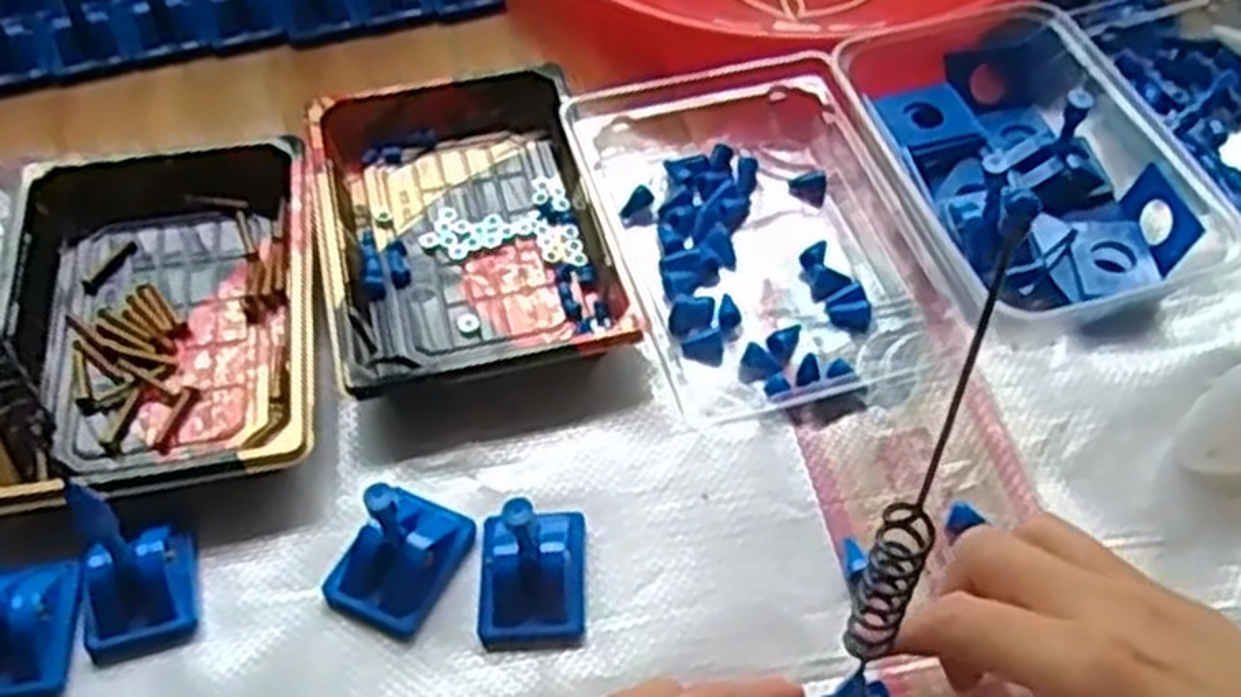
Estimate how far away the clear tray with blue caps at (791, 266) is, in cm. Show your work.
Edge pixels: (775, 62), (932, 431)
Real size ≈ 16.0 cm
Apparent size = sqrt((932 - 775)^2 + (431 - 62)^2) = 401 px
Focal length ≈ 1180 px
Depth = focal length * real size / apparent size = 1180 * 16.0 / 401 = 47.1 cm
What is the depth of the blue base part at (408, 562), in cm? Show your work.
Edge pixels: (427, 499), (370, 627)
Real size ≈ 4.5 cm
Apparent size = sqrt((427 - 370)^2 + (627 - 499)^2) = 140 px
Depth = focal length * real size / apparent size = 1180 * 4.5 / 140 = 37.9 cm
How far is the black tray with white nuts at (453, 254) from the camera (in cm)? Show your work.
Edge pixels: (321, 283), (603, 230)
Real size ≈ 11.4 cm
Apparent size = sqrt((603 - 321)^2 + (283 - 230)^2) = 287 px
Depth = focal length * real size / apparent size = 1180 * 11.4 / 287 = 46.9 cm
